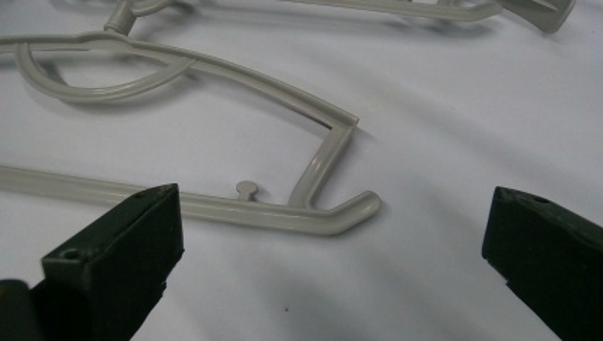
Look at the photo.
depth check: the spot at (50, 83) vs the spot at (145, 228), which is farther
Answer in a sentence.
From the camera's viewpoint, the farther of the spot at (50, 83) and the spot at (145, 228) is the spot at (50, 83).
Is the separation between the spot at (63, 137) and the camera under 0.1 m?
no
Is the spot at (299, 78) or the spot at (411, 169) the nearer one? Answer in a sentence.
Of the spot at (411, 169) and the spot at (299, 78), the one nearer the lens is the spot at (411, 169).
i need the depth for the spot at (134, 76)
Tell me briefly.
The camera depth at the spot at (134, 76) is 0.20 m.
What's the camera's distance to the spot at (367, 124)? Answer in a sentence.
The distance between the lens and the spot at (367, 124) is 0.17 m.
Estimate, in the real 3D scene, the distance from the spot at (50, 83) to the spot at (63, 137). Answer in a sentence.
The segment joining the spot at (50, 83) and the spot at (63, 137) has a length of 0.04 m.
